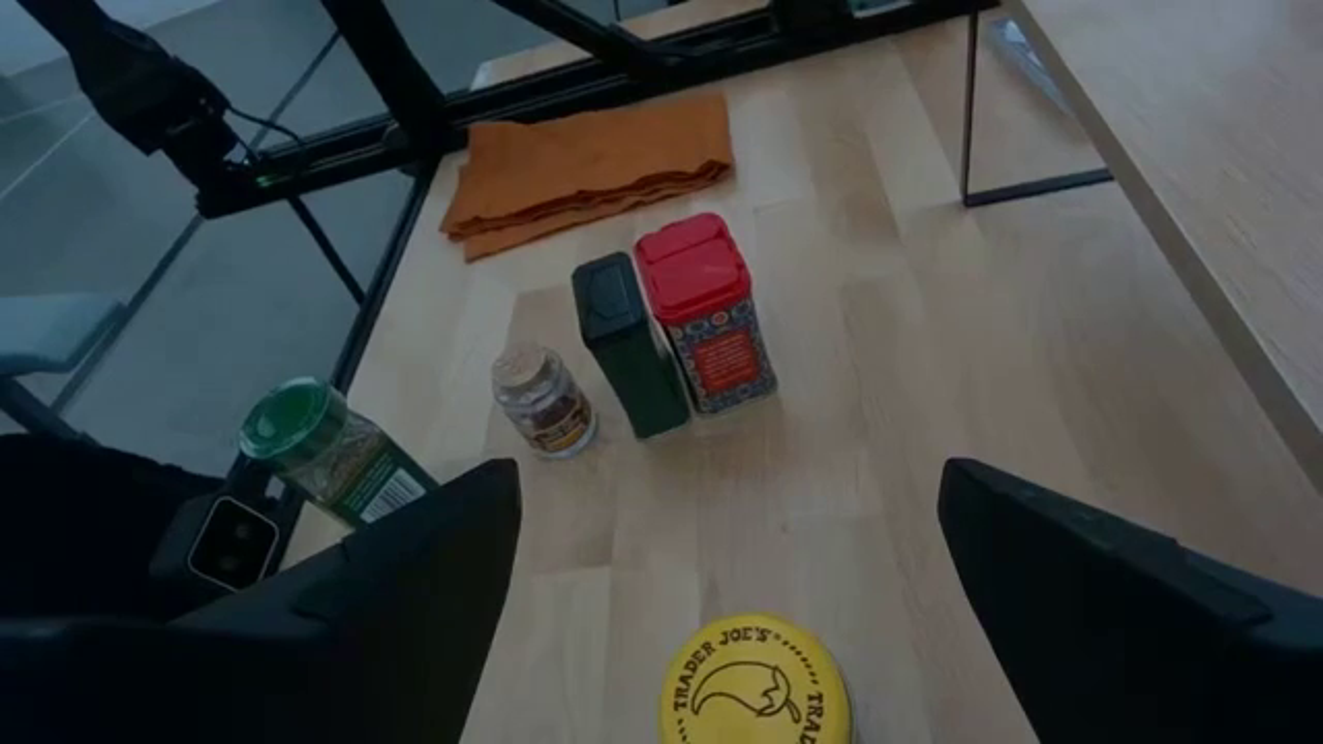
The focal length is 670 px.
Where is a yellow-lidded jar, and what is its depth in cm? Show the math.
Pixel: (755, 678)
Opposite edges: (666, 677), (842, 677)
Apparent size = 842 - 666 = 176 px
Actual size: about 4.5 cm
Depth = focal length * actual size / apparent size = 670 * 4.5 / 176 = 17.1 cm
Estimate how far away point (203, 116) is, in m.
0.66
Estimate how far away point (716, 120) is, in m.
0.53
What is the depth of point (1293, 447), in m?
0.14
